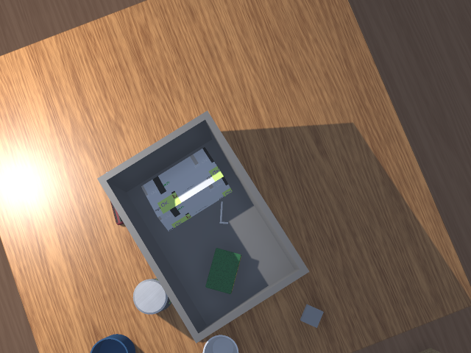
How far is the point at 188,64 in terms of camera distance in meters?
1.66

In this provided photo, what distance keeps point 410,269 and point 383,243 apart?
83 millimetres

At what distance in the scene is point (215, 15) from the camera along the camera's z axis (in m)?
1.67

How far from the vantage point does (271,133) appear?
1630 millimetres

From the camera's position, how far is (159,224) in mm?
1608

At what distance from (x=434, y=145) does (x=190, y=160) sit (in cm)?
117.7

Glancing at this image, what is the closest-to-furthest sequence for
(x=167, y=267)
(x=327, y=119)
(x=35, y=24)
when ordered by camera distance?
(x=167, y=267), (x=327, y=119), (x=35, y=24)

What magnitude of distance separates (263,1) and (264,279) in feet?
2.15

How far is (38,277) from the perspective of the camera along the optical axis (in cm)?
160.4

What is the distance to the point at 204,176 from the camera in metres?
1.53

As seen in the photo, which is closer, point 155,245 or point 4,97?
point 155,245

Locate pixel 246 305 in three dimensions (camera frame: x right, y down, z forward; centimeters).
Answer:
(2.2, 25.1, 136.4)

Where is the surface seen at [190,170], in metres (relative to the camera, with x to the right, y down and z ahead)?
(-0.100, -0.012, 1.547)

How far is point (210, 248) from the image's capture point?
5.240 ft

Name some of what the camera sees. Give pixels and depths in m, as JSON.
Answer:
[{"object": "box", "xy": [186, 189], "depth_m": 1.523}, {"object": "sponge", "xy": [223, 271], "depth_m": 1.554}]

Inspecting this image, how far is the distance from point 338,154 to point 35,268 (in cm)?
74.2

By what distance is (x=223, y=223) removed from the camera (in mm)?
1603
